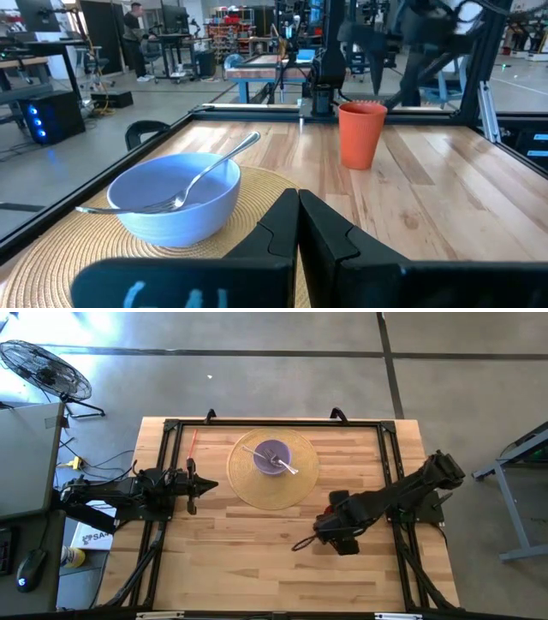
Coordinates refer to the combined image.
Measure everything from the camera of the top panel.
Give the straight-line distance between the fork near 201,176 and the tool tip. Around 31.0 cm, I'd say.
